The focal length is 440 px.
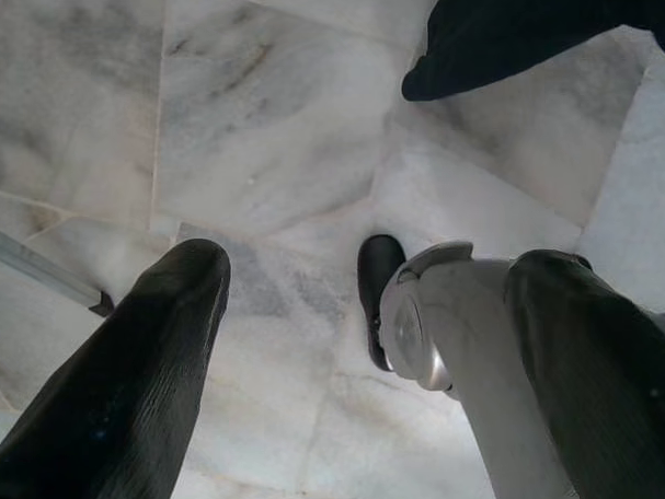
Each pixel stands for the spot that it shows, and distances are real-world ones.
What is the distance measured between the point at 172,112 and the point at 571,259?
1.916 ft

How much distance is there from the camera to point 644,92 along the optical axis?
0.588m

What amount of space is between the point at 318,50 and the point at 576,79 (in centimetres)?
34.7

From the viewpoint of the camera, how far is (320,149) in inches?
23.09

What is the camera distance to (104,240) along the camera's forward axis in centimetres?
59.2

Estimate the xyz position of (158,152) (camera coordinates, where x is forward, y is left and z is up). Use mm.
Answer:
(586, 230, 129)

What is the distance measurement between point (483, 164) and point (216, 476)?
574 millimetres

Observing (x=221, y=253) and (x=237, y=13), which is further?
(x=237, y=13)

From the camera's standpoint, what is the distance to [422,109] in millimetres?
583

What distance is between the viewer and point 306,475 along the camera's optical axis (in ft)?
2.042

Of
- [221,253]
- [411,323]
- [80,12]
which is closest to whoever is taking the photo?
[221,253]

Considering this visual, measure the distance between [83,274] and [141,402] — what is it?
2.037 feet

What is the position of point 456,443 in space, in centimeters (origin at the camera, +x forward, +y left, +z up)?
(62.1, -17.8, -27.9)

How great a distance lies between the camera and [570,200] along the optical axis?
1.959ft

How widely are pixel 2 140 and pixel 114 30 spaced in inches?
8.22

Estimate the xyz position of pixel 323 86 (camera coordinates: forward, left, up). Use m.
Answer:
(0.580, 0.010, 0.214)

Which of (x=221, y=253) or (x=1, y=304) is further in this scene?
(x=1, y=304)

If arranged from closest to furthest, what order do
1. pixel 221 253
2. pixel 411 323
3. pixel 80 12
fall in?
pixel 221 253 < pixel 411 323 < pixel 80 12

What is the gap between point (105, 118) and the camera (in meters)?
0.582

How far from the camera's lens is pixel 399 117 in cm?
58.4

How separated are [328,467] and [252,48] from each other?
1.921 feet

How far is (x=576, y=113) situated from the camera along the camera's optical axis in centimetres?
58.6

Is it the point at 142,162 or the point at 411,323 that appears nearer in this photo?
the point at 411,323
